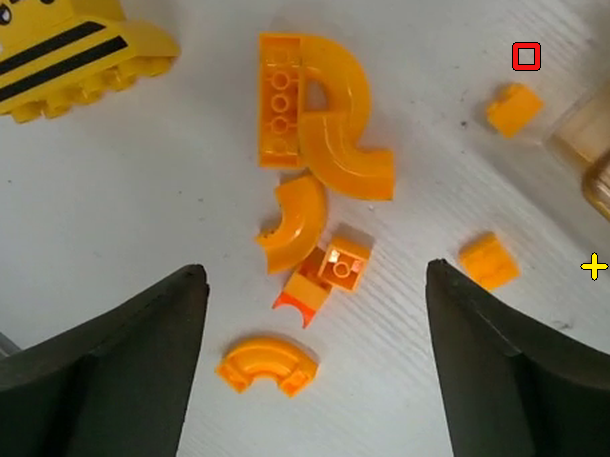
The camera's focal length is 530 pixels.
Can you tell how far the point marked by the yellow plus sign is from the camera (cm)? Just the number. 18.9
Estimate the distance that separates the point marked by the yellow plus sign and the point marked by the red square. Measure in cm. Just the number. 8.1
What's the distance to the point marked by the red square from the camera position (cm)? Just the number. 17.2
